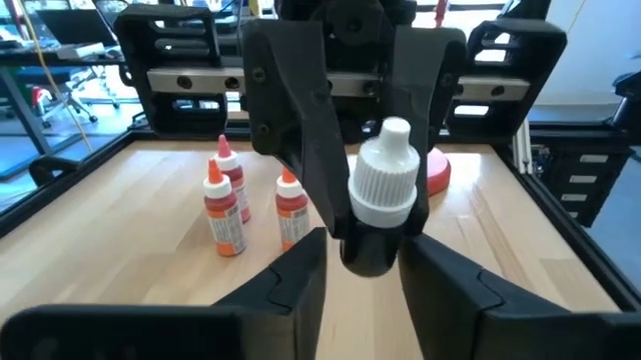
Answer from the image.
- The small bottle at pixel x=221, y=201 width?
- It's about 3.2 cm across.
